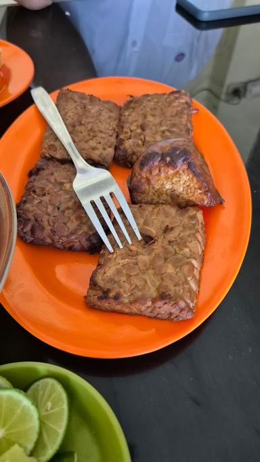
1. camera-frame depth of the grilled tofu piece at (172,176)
about 44.8 cm
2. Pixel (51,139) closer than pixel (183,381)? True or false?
false
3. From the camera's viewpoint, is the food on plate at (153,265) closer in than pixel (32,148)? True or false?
true
